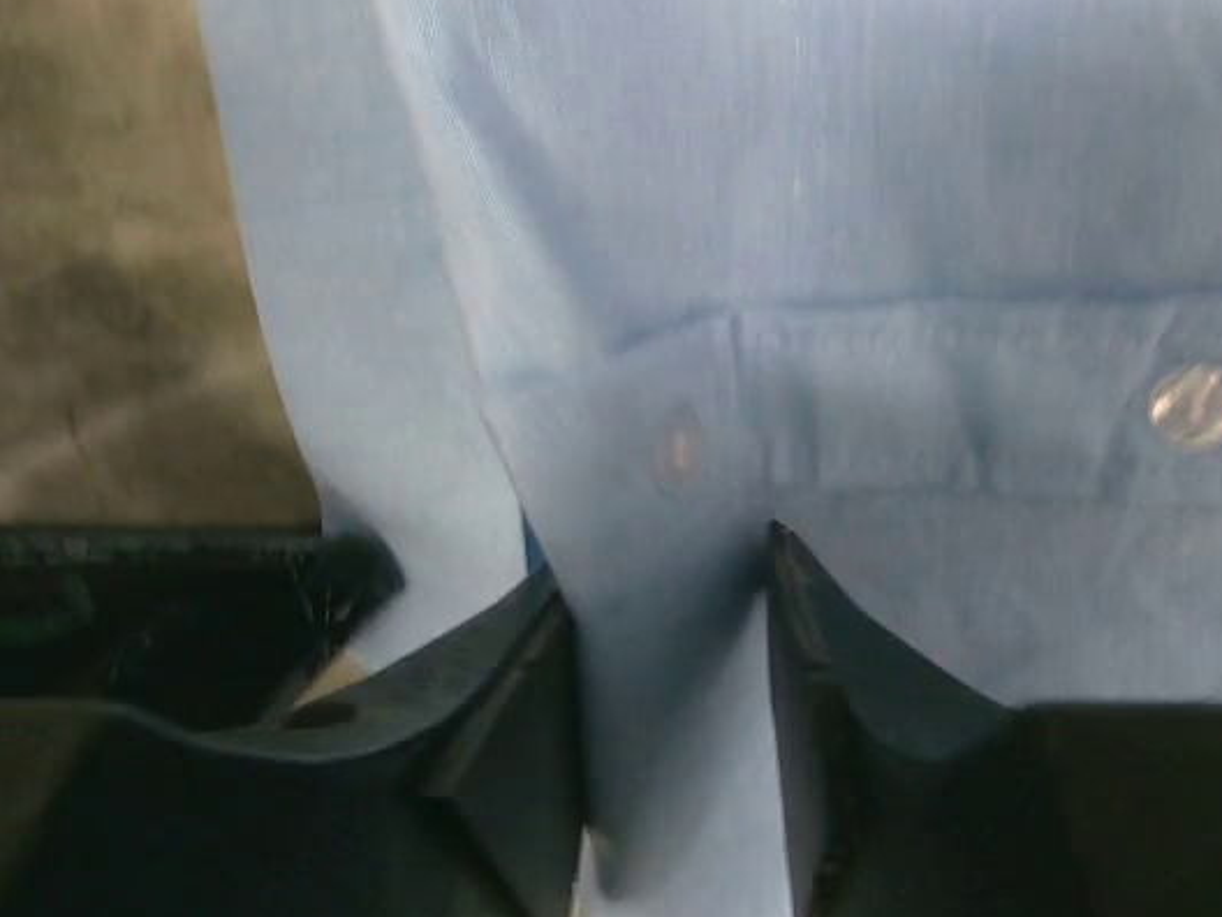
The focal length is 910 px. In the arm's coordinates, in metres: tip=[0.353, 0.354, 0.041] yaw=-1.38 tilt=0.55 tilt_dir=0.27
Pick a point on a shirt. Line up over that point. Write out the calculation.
Shirt: pixel (887, 121)
Going straight down, the gripper lands at: (687, 552)
Error right in the picture ≈ 0.030 m
Error up in the picture ≈ 0.066 m
Picture right, in the arm's axes = (cos(yaw), sin(yaw)) = (cos(-1.38), sin(-1.38)) = (0.190, -0.982)
Picture up, in the arm's axes = (-sin(yaw), cos(yaw)) = (0.982, 0.190)
Move = error right * picture right + error up * picture up = 0.030 * (0.190, -0.982) + 0.066 * (0.982, 0.190) = (0.071, -0.017) m
Target = tip + move = (0.353, 0.354) + (0.071, -0.017) = (0.424, 0.337) m
Distance to move = sqrt(0.071^2 + (-0.017)^2) = 0.073 m
Lined up to begin with (within 0.02 m)? 0.073 >= 0.02, so no
